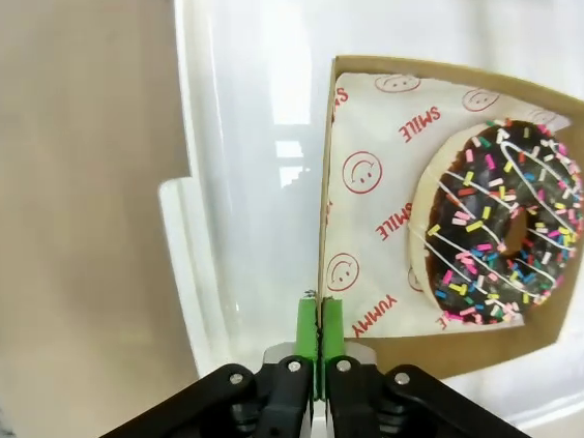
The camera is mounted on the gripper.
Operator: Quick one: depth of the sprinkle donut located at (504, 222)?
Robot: 148 mm
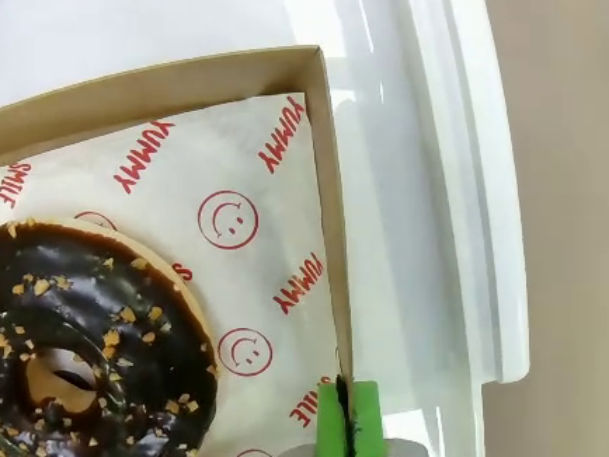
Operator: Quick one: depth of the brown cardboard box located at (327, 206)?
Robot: 141 mm
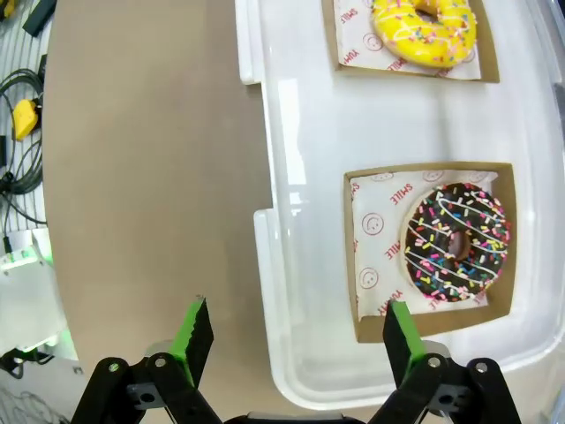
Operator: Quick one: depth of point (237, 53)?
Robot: 253 mm
